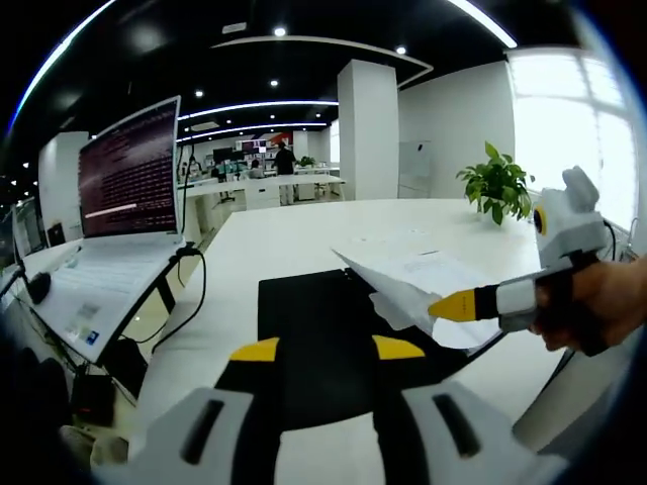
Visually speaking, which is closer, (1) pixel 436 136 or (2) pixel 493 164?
(2) pixel 493 164

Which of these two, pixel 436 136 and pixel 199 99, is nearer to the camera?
pixel 436 136

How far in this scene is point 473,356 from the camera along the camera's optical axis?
21.5 cm

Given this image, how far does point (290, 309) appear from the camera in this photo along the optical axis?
0.350 metres

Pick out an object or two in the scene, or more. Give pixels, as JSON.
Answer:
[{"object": "blown-out window", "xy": [566, 112]}]

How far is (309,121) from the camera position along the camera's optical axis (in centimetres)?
588.4

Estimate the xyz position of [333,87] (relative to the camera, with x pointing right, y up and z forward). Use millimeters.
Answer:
(162, 3575, 3965)

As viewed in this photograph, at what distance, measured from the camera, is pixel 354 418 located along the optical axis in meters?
0.167

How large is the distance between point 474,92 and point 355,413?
3.416 meters

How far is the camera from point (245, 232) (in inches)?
29.22

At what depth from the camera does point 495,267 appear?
432mm

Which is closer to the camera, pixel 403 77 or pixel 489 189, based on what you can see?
pixel 489 189

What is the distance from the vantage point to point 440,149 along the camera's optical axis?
2.729 m

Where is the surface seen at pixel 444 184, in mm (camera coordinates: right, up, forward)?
(1795, 881, 2795)

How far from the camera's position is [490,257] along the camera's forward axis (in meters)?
0.490

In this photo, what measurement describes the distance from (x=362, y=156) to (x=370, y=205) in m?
1.956

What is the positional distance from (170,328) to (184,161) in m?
6.441

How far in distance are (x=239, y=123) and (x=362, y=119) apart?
15.224ft
